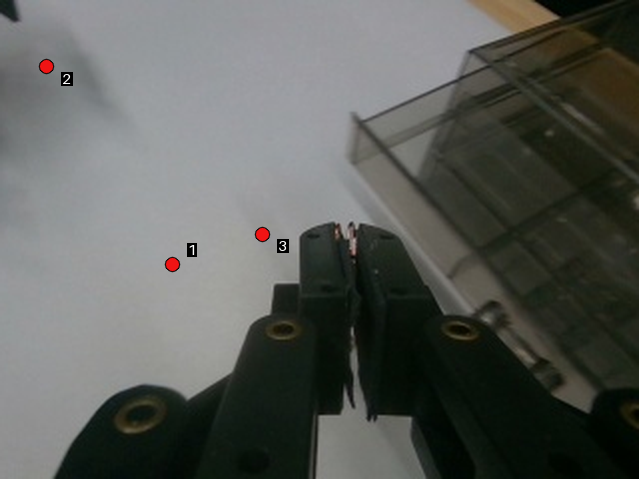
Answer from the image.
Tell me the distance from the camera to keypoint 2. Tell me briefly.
338 millimetres.
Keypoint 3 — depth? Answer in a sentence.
The camera is 270 millimetres from keypoint 3.
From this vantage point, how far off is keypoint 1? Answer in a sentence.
That's 254 millimetres.
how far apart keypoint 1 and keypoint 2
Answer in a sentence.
The distance is about 219 millimetres.
